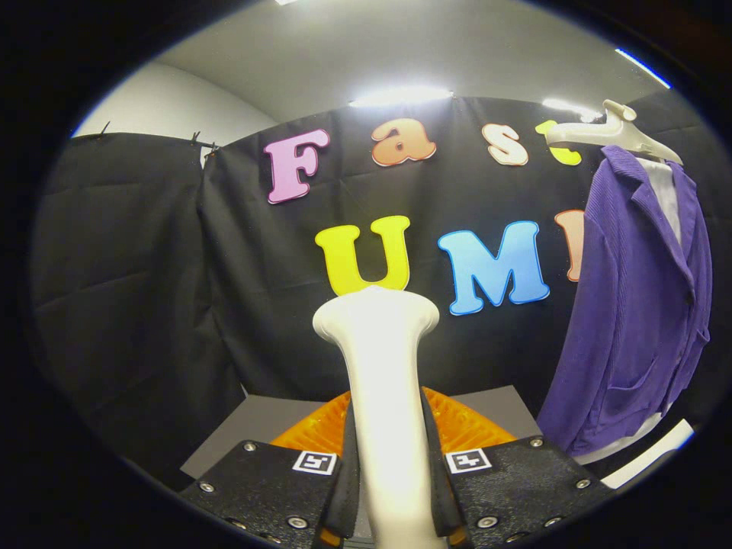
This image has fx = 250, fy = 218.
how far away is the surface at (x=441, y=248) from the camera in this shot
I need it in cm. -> Around 77.6 cm.
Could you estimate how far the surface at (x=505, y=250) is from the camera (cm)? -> Around 71.9 cm.
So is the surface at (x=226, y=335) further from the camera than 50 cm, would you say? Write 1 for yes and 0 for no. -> 1
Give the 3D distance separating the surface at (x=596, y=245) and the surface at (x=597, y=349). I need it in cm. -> Around 16.5 cm.
